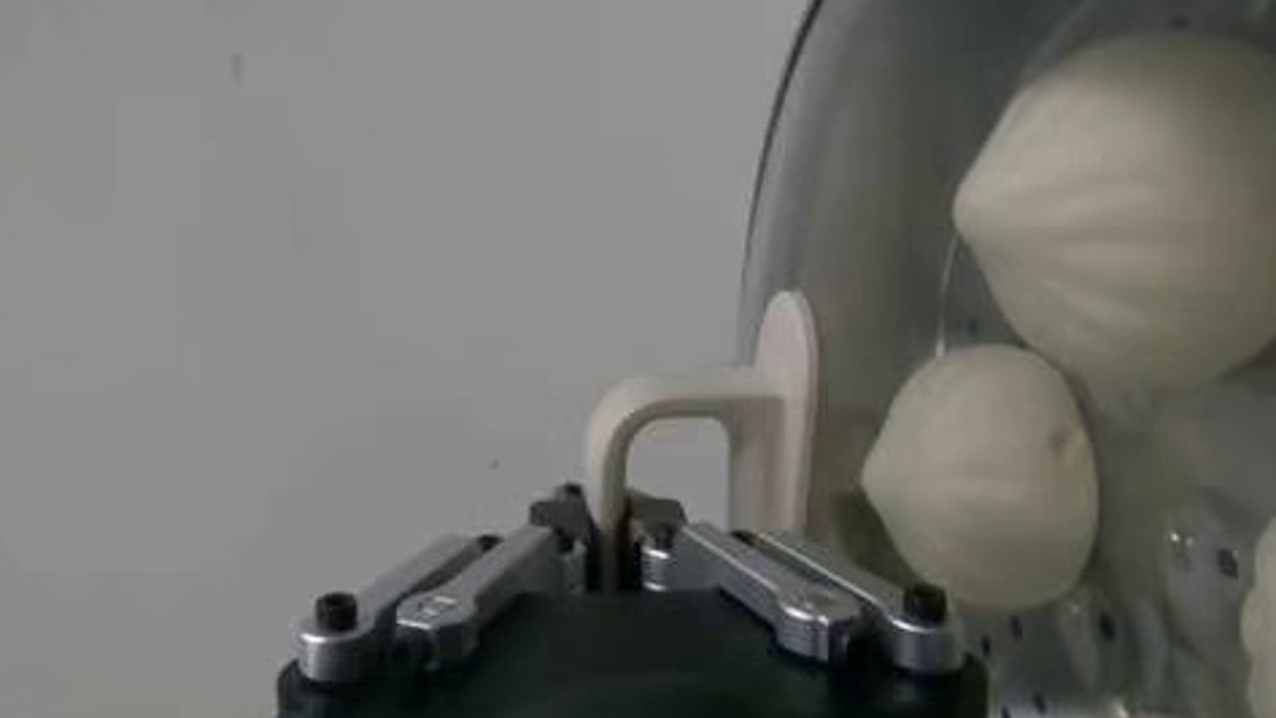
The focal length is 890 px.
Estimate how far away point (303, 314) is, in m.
0.500
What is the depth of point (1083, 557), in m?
0.243
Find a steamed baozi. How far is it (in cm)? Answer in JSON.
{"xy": [1145, 201], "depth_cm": 18.0}
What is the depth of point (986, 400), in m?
0.251
